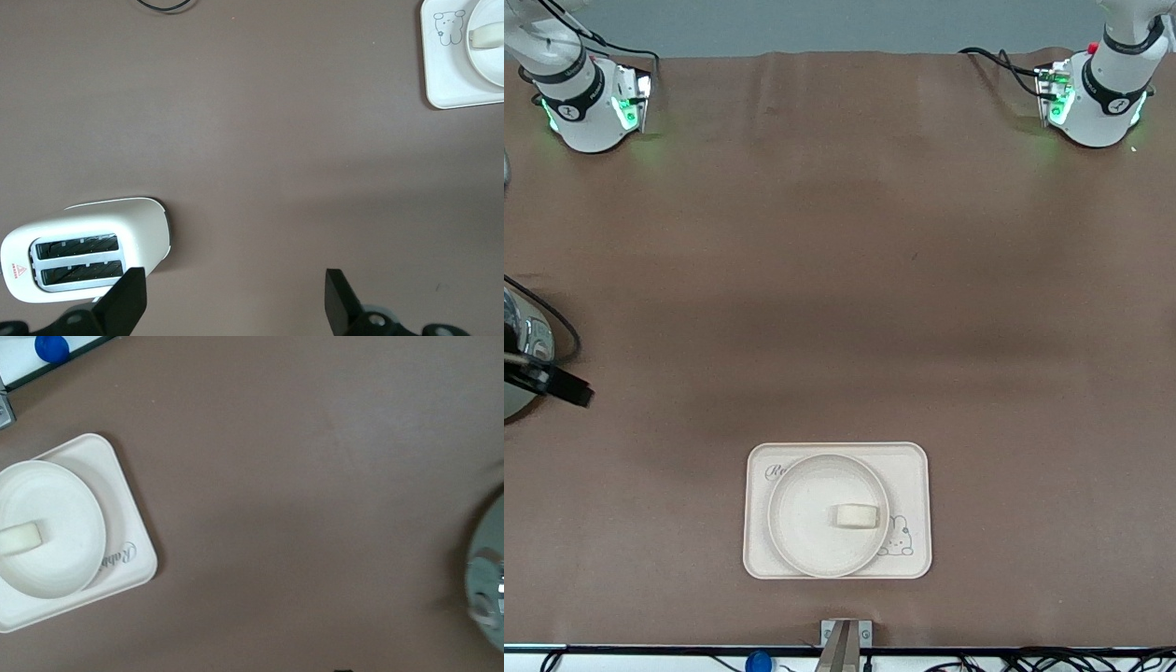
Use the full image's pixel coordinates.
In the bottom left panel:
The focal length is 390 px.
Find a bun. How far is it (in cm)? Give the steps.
Pixel: (19, 536)
Endpoints: (13, 525), (21, 552)
Size in pixels = √((21 - 13)² + (552 - 525)²) = 28 px
Actual size ≈ 4.0 cm
Distance = focal length · actual size / size in pixels = 390 · 4.0 / 28 = 55.7 cm
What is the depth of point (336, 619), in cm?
51.8
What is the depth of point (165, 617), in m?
0.559
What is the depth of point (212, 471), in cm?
51.5
